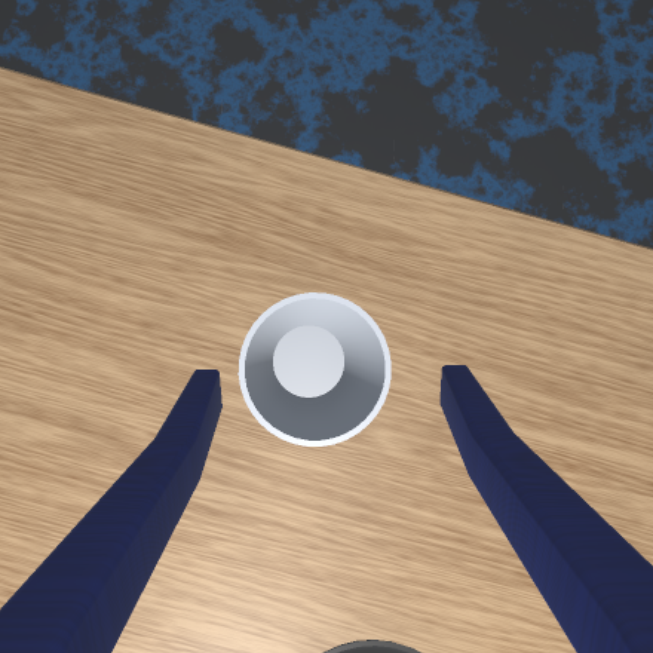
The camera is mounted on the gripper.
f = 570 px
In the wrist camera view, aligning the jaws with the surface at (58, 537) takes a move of 168 millimeters left and 207 millimeters down.
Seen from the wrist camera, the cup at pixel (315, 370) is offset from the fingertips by 4 millimeters left.
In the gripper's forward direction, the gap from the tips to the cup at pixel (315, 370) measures 226 millimeters.
